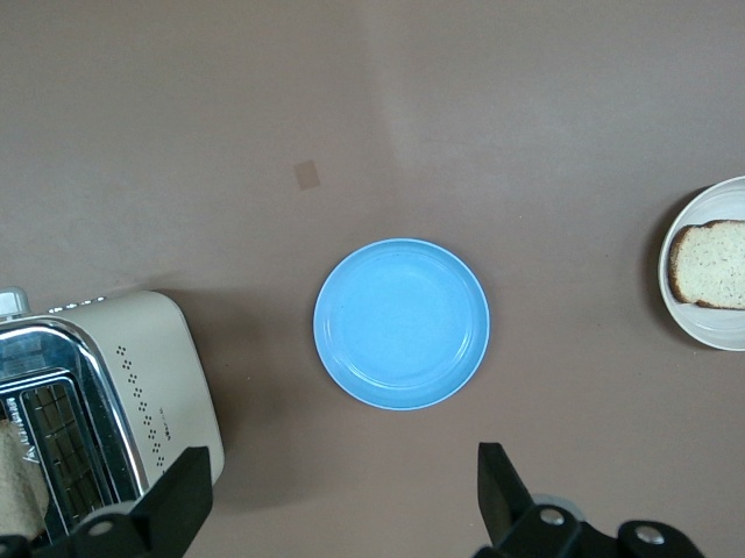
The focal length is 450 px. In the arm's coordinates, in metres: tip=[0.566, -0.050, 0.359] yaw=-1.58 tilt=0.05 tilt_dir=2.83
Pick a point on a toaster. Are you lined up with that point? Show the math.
Toaster: pixel (105, 394)
Where the gripper would land: (372, 296)
Offset right in the picture ≈ -0.210 m
Offset up in the picture ≈ -0.050 m
Picture right, in the arm's axes = (cos(yaw), sin(yaw)) = (cos(-1.58), sin(-1.58)) = (-0.009, -1.000)
Picture up, in the arm's axes = (-sin(yaw), cos(yaw)) = (1.000, -0.009)
Move = offset right · picture right + offset up · picture up = -0.210 · (-0.009, -1.000) + (-0.050) · (1.000, -0.009) = (-0.048, 0.210) m
Goal = tip + move = (0.566, -0.050) + (-0.048, 0.210) = (0.518, 0.160) m
Distance to move = √((-0.048)² + 0.210²) = 0.215 m
Lined up (within 0.02 m)? 0.215 ≥ 0.02, so no
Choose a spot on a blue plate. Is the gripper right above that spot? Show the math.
Blue plate: pixel (402, 310)
Where the gripper would land: (372, 296)
Offset right in the picture ≈ 0.035 m
Offset up in the picture ≈ -0.019 m
Picture right, in the arm's axes = (cos(yaw), sin(yaw)) = (cos(-1.58), sin(-1.58)) = (-0.009, -1.000)
Picture up, in the arm's axes = (-sin(yaw), cos(yaw)) = (1.000, -0.009)
Move = offset right · picture right + offset up · picture up = 0.035 · (-0.009, -1.000) + (-0.019) · (1.000, -0.009) = (-0.019, -0.035) m
Goal = tip + move = (0.566, -0.050) + (-0.019, -0.035) = (0.547, -0.085) m
Distance to move = √((-0.019)² + (-0.035)²) = 0.040 m
Lined up (within 0.02 m)? 0.040 ≥ 0.02, so no
